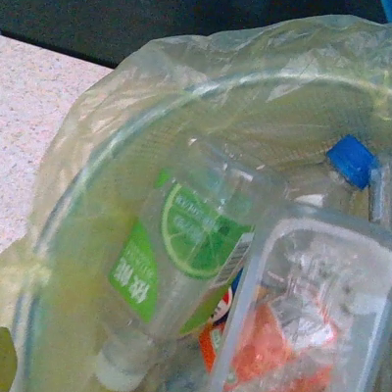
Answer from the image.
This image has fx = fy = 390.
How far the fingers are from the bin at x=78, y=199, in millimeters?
84
